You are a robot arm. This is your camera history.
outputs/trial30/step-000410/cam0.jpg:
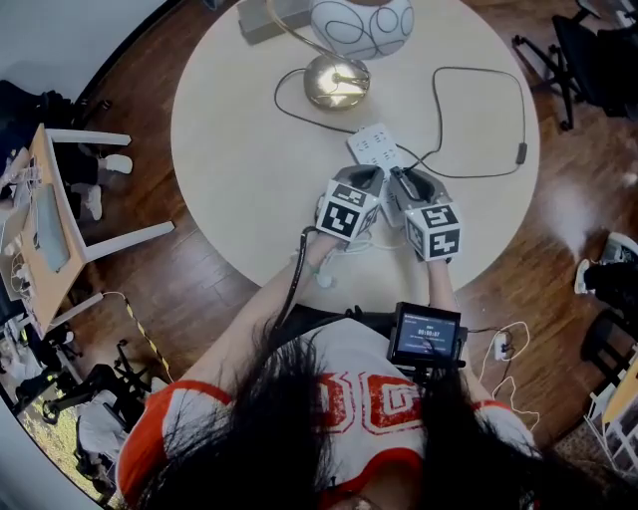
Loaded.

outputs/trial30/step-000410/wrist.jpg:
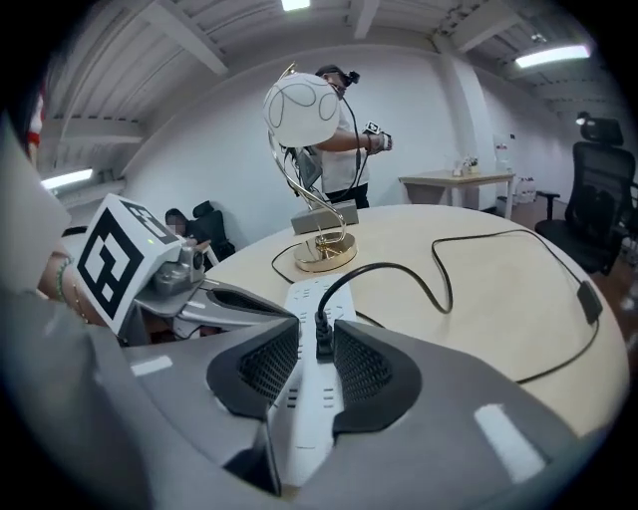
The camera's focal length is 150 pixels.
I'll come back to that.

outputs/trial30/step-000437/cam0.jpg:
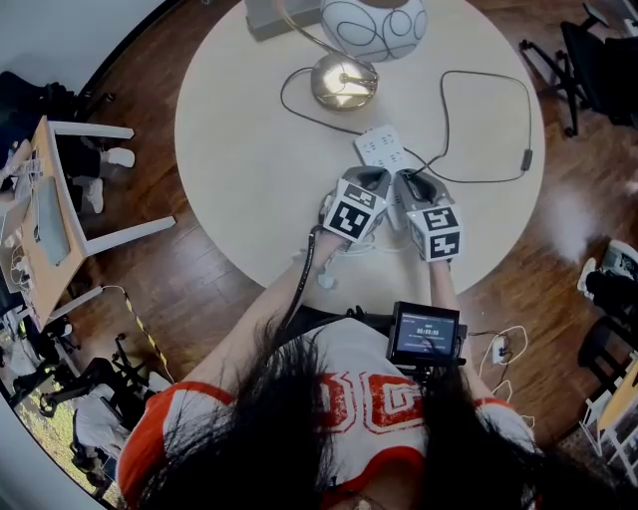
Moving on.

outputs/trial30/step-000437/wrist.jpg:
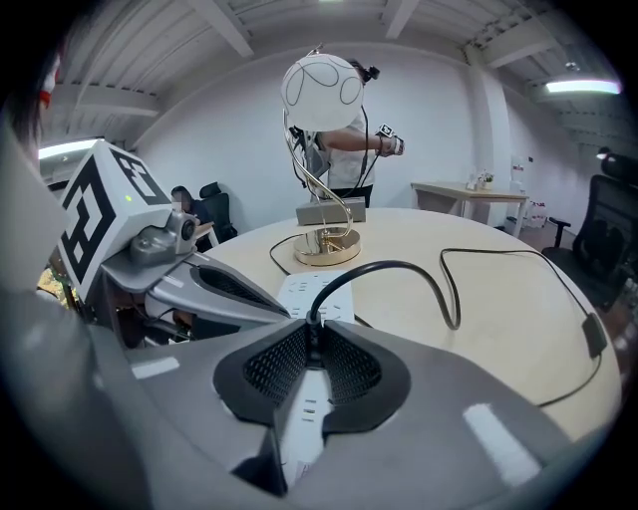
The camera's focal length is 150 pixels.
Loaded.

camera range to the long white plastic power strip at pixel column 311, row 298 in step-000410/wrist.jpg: 0.19 m
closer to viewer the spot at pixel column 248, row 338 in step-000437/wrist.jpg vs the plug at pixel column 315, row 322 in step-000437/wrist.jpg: the spot at pixel column 248, row 338 in step-000437/wrist.jpg
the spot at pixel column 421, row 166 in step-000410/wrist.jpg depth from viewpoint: 1.53 m
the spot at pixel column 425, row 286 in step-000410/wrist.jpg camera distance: 0.18 m
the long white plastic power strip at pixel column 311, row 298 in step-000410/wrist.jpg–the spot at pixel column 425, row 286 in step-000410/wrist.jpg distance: 0.16 m
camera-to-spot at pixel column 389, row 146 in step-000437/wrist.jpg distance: 0.60 m
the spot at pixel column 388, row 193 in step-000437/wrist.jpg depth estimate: 1.64 m
